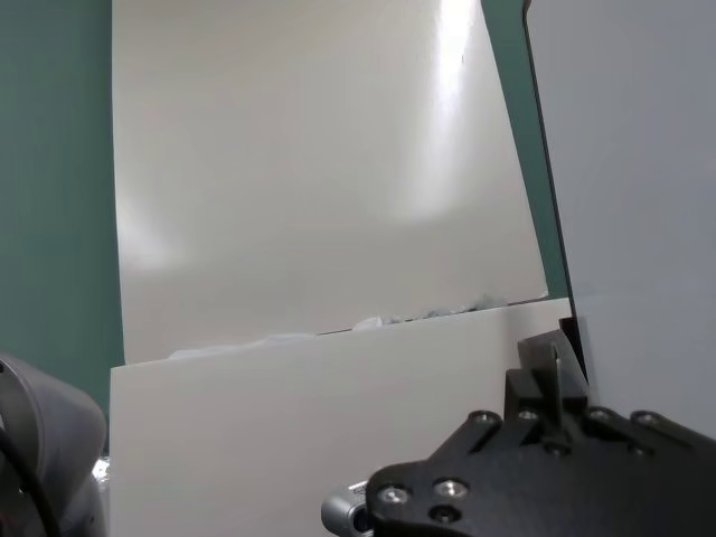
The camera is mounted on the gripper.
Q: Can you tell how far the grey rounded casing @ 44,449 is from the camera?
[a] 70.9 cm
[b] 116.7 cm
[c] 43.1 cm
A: c
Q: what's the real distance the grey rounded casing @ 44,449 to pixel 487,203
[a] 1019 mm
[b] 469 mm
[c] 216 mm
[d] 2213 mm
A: a
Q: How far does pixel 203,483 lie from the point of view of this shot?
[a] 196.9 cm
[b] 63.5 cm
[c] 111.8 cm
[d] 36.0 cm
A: c
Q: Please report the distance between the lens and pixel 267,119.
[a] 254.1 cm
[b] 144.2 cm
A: b
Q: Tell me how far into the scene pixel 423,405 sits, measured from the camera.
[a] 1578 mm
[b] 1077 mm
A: b
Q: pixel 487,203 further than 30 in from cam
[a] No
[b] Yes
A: b
